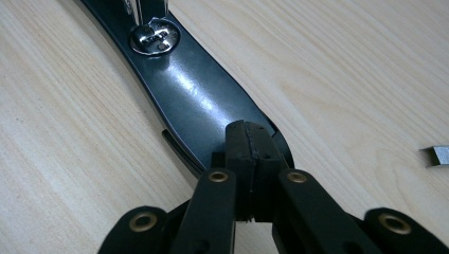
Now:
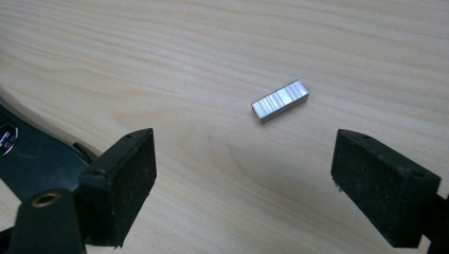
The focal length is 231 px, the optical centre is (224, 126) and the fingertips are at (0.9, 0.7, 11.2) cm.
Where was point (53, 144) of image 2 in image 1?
[222, 73]
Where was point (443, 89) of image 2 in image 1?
out of view
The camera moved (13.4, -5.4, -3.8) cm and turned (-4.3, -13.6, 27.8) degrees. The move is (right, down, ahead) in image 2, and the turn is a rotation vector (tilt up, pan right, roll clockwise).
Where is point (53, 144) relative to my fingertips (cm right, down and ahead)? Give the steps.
In image 1: (222, 73)
Lens distortion: small
With the camera's turn undone = (222, 73) rotated by (4.3, 13.6, -27.8) degrees = (246, 48)
Disparity in x = 246 - 53 = 193 px
Pixels from centre = 246 - 224 = 22 px
Depth = (focal length × move right - pixels from centre × move ahead) / disparity = (231 × 13.4 - 22 × (-3.8)) / 193 = (3095.4 - (-83.6)) / 193 = 3179 / 193 = 16.5 cm
Right of the camera = (x - centre x) × depth / focal length = (53 - 224) × 16.5 / 231 = -12.2 cm
Down from the camera = (y - centre y) × depth / focal length = (144 - 126) × 16.5 / 231 = 1.3 cm
Offset = (right, down, depth) - fingertips = (-12.2, 1.3, 16.5) - (0.9, 0.7, 11.2) = (-13.1, 0.6, 5.3) cm
Would the fingertips close on that exact spot? no
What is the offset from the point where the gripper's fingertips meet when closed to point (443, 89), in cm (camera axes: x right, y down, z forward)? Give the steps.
In image 1: out of view, so can't triangulate
Depth ≈ 13.7 cm
Right of the camera = (x - centre x) × depth / focal length = (443 - 224) × 13.7 / 231 = 13.0 cm
Down from the camera = (y - centre y) × depth / focal length = (89 - 126) × 13.7 / 231 = -2.2 cm
Offset = (right, down, depth) - fingertips = (13.0, -2.2, 13.7) - (0.9, 0.7, 11.2) = (12.1, -2.9, 2.5) cm
Would the fingertips close on that exact spot? no
